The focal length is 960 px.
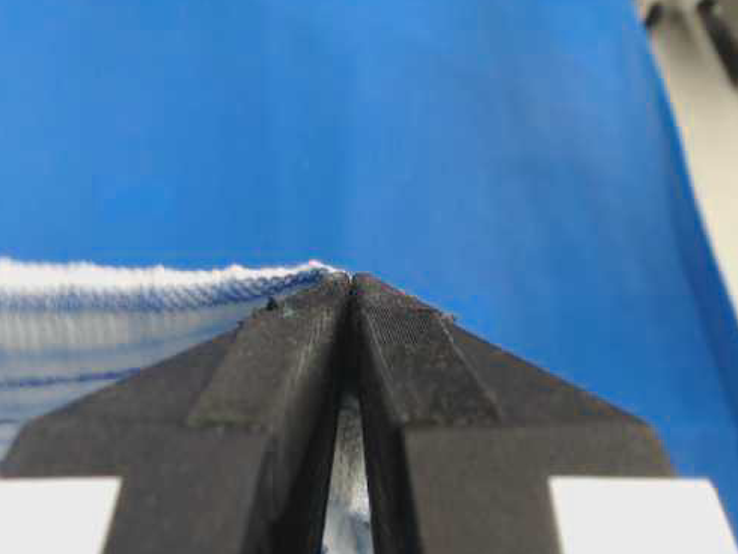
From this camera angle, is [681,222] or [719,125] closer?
[681,222]

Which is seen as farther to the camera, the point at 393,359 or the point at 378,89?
the point at 378,89

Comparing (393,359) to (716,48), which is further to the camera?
(716,48)

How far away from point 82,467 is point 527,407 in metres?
0.04

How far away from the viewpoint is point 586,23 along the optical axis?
0.50 meters

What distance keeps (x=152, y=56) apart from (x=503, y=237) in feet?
0.56

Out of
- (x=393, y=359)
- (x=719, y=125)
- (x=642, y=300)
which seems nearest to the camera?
(x=393, y=359)

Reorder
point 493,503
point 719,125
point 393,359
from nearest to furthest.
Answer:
point 493,503
point 393,359
point 719,125

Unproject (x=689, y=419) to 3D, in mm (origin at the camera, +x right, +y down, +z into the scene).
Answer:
(125, 56, 379)

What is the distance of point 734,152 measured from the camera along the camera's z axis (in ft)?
5.00

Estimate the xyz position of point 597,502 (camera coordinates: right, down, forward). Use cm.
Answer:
(1.9, 1.9, 8.2)

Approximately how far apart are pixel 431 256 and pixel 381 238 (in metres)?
0.02

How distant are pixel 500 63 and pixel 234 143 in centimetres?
14.5

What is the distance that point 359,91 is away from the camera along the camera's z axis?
0.43 m

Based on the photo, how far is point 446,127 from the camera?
0.43 metres

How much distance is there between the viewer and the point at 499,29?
1.571 feet

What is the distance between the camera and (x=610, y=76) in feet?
1.57

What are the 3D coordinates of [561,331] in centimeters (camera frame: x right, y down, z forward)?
(7.7, 2.2, 39.0)

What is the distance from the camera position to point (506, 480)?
0.291 feet

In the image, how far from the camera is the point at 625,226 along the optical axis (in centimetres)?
42.7

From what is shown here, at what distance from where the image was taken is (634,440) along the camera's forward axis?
3.46 inches

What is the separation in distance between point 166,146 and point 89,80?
0.05 m
